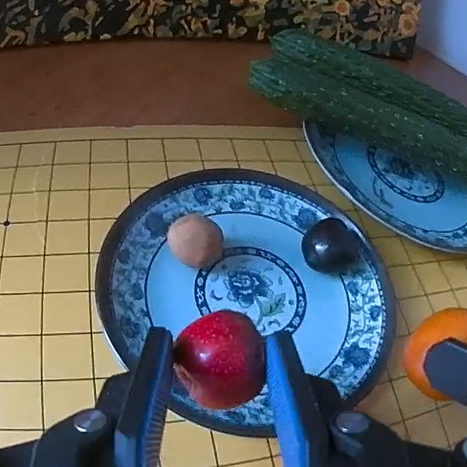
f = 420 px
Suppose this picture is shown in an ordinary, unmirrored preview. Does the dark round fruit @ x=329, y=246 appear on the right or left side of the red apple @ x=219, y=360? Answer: right
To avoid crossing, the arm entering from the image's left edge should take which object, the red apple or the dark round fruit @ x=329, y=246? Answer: the red apple
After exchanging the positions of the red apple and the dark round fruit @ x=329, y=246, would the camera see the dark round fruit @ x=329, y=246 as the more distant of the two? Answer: no
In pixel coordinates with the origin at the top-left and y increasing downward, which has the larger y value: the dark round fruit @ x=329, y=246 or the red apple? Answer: the red apple
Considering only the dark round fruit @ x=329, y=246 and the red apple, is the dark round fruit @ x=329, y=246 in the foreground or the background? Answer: the background
